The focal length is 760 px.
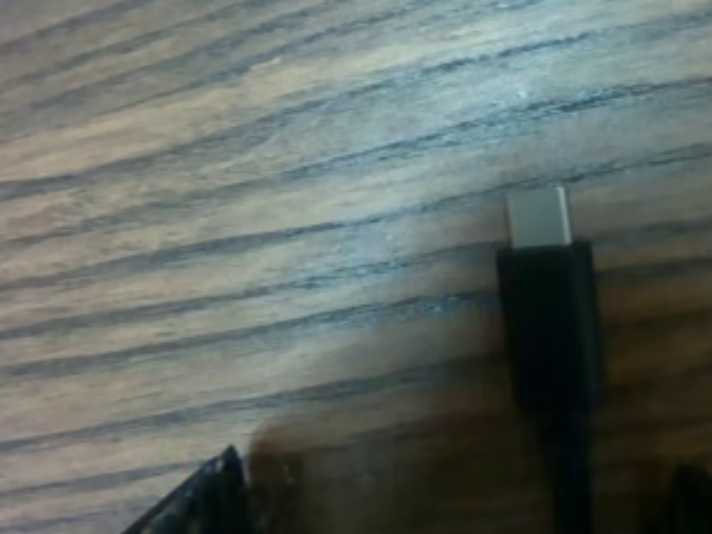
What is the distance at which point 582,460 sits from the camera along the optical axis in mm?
100

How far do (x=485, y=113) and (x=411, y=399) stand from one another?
41 millimetres

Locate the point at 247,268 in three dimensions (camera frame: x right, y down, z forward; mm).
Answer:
(-15, 0, 111)

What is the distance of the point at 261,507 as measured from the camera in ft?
0.36

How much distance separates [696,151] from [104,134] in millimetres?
84

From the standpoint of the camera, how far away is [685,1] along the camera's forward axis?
0.314ft

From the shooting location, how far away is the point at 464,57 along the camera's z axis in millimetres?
103

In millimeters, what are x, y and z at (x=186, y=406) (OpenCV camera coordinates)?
(-23, 19, 114)

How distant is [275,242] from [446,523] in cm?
4.5

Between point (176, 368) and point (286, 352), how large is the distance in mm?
16

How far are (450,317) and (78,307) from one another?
54 mm

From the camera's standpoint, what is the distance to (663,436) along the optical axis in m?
0.10

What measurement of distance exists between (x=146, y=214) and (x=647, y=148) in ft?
0.23

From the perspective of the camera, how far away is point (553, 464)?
10.1 cm

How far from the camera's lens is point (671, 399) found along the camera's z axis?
0.322 ft

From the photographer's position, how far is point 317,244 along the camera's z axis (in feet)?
0.36

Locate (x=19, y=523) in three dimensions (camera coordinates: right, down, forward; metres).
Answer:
(-0.047, 0.037, 0.120)

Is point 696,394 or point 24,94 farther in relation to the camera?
point 24,94

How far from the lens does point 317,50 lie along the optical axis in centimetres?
10.8
